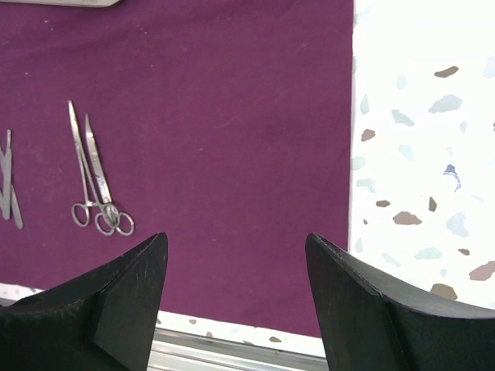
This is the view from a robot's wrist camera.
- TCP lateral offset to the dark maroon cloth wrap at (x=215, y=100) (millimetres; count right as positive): -20
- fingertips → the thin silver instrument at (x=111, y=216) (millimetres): 252
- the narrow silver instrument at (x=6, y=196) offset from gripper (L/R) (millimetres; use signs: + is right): -300
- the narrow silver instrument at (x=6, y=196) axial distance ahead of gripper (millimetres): 185
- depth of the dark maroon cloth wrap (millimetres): 280
